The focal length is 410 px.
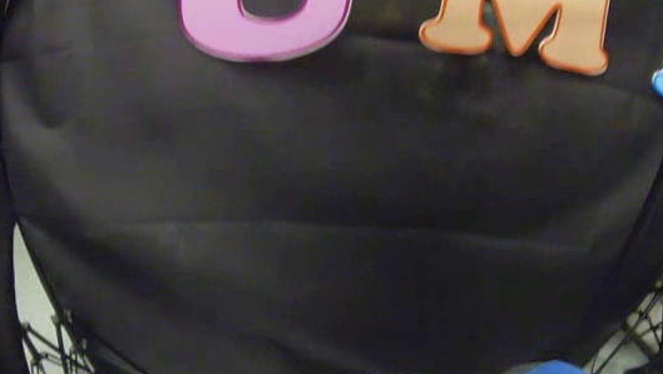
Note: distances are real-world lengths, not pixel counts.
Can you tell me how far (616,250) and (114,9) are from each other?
992mm

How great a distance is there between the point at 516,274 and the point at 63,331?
1013 millimetres

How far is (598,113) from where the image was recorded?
1.814 feet

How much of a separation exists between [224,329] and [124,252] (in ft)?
0.847

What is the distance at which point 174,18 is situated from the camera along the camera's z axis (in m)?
0.503

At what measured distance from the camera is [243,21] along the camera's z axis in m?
0.506

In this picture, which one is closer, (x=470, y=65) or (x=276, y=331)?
(x=470, y=65)

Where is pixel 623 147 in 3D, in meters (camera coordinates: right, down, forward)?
(0.510, -0.111, 0.579)

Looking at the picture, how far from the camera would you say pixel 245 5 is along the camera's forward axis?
0.496 metres

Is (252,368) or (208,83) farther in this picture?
(252,368)

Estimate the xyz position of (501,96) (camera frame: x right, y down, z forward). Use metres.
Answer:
(0.243, -0.163, 0.545)

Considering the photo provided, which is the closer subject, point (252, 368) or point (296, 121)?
point (296, 121)

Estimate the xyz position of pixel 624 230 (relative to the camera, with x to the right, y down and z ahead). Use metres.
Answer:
(0.551, 0.064, 0.609)

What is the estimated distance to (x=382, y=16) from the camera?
50.1cm

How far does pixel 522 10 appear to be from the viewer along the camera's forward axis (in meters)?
0.478

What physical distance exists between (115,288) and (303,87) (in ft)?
1.756

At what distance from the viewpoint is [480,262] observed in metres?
0.673

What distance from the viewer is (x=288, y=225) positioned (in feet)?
2.068

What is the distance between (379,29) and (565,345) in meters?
0.802

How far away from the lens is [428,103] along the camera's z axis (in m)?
0.552

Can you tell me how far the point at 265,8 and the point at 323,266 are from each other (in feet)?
1.553
